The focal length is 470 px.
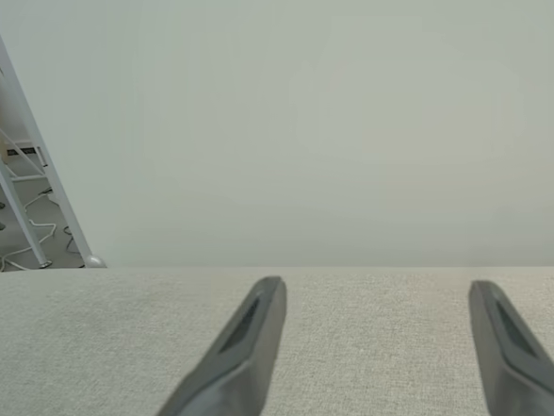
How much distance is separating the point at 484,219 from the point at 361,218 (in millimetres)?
177

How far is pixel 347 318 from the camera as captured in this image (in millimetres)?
379

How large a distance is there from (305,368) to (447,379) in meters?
0.101

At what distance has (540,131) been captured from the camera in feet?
1.740

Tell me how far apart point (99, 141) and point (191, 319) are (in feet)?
1.581

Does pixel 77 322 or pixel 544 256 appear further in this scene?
pixel 544 256

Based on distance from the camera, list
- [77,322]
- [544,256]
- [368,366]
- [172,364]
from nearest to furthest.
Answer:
[368,366]
[172,364]
[77,322]
[544,256]

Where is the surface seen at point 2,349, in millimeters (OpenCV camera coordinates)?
(-241, 127, 443)

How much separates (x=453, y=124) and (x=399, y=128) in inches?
2.73

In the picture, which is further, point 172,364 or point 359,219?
point 359,219

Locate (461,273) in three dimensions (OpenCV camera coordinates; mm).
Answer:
(181, 64, 431)

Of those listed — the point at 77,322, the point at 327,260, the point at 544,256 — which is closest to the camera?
the point at 77,322

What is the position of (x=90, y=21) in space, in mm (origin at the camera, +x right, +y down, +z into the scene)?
(-256, -260, 725)

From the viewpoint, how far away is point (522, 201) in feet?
1.871

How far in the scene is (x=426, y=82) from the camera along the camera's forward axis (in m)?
0.565

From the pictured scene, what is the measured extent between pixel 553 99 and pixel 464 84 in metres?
0.105

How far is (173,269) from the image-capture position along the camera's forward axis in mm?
557

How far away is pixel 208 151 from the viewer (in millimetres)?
736

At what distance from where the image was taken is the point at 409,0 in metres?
0.537

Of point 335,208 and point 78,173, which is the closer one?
point 335,208

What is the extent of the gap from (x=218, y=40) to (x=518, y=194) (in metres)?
0.448

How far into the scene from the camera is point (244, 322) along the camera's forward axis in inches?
3.80

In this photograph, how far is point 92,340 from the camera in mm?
425
